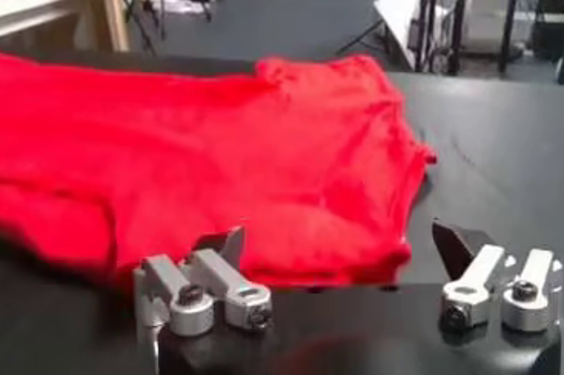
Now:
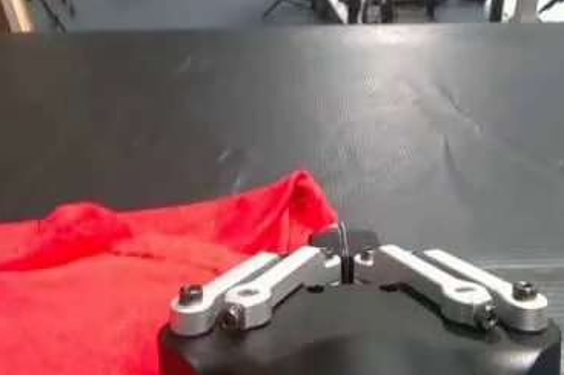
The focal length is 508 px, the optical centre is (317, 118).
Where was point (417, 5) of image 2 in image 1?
[488, 59]
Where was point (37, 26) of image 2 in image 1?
[133, 47]
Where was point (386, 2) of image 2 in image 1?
[453, 53]
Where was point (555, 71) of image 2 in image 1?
[558, 129]
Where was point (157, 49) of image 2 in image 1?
[229, 77]
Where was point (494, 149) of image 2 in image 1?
[479, 183]
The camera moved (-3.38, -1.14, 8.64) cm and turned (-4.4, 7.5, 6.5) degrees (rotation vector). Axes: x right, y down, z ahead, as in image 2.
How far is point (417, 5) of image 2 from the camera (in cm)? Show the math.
In image 1: (488, 59)
Lens distortion: small
Corrected for the turn = (488, 59) rotated by (4.4, -7.5, -6.5) degrees = (409, 7)
Parallax in x = 409 - 417 = -8 px, too small to triangulate
Depth by eye ≈ 339.3 cm
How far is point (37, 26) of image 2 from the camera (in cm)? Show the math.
In image 1: (133, 47)
Lens distortion: small
Corrected for the turn = (133, 47) rotated by (4.4, -7.5, -6.5) degrees = (41, 28)
Parallax in x = 41 - 37 = 4 px, too small to triangulate
Depth by eye ≈ 318.5 cm
